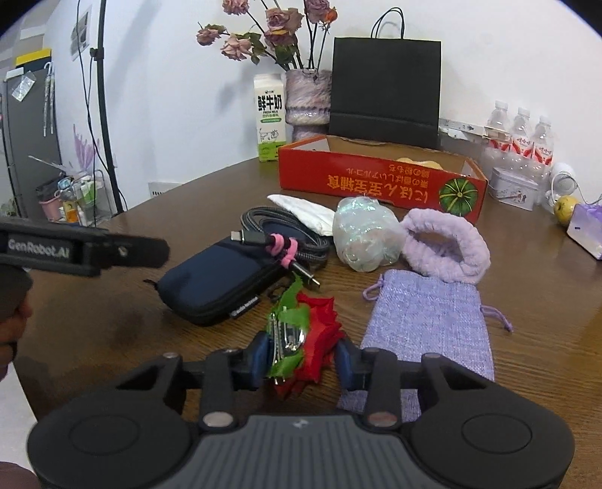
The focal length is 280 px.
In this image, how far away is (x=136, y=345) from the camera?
17.9 centimetres

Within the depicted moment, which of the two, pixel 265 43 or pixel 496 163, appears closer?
pixel 496 163

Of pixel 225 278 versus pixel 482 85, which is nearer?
pixel 225 278

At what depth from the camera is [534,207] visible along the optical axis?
468mm

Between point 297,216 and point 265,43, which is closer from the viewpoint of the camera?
point 297,216

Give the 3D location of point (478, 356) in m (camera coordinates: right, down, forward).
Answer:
(0.121, 0.058, 0.159)

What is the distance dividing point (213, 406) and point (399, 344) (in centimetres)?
14.4

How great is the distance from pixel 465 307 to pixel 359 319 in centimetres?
9.0

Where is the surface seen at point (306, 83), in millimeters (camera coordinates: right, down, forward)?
(10, -443, 550)

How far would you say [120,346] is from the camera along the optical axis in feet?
0.58

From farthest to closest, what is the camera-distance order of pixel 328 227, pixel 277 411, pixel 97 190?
pixel 97 190, pixel 328 227, pixel 277 411

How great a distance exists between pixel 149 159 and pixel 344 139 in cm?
100.9

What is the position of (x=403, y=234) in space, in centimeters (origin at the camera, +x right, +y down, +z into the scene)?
(9.1, -3.4, 23.8)

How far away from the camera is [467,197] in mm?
336

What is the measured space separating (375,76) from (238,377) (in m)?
0.64

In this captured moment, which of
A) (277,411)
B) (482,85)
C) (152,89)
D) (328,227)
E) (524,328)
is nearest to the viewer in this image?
(277,411)

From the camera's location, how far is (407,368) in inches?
3.51

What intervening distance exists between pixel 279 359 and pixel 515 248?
0.36 meters

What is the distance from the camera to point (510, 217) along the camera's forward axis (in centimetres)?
39.3

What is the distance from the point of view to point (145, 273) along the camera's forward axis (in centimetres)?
25.6

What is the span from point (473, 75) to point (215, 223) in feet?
2.21

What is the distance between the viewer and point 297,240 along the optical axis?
234 mm

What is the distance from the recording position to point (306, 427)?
54mm
